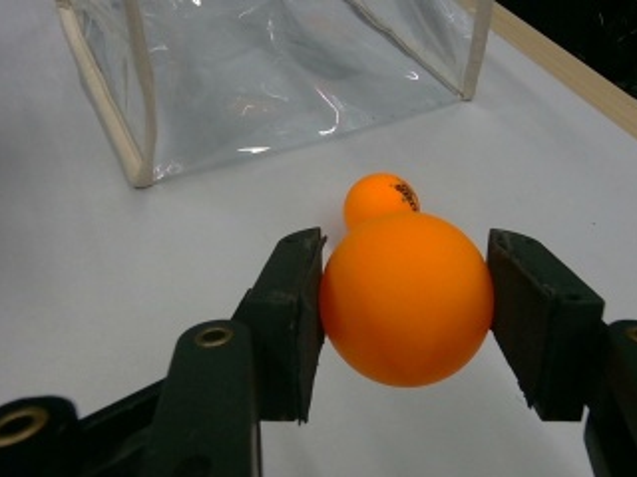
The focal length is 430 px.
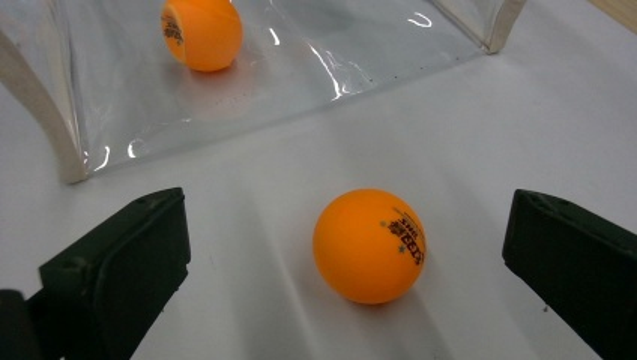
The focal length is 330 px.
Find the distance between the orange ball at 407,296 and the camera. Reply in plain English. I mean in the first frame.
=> 7.9 centimeters, roughly.
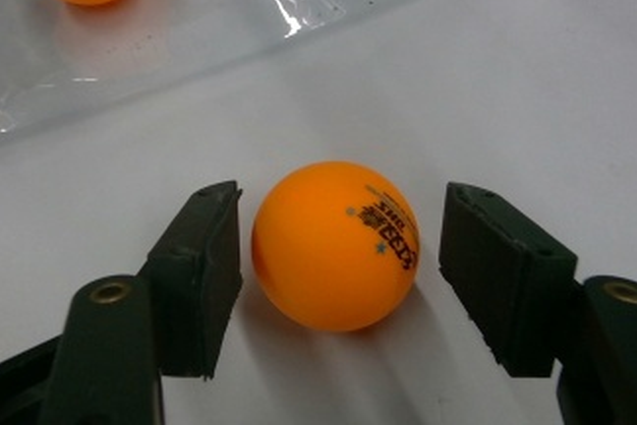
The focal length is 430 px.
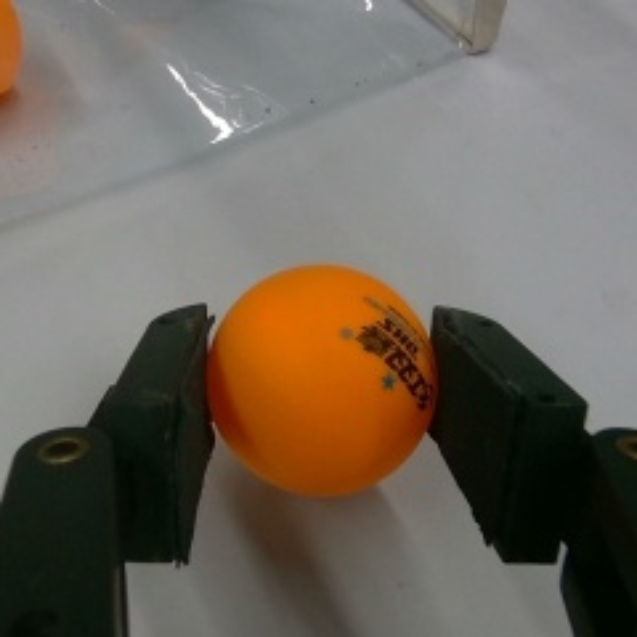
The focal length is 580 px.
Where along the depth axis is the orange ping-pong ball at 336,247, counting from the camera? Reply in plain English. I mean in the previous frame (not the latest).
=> About 8.3 centimeters.
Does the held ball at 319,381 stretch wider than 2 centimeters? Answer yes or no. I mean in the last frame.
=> Yes
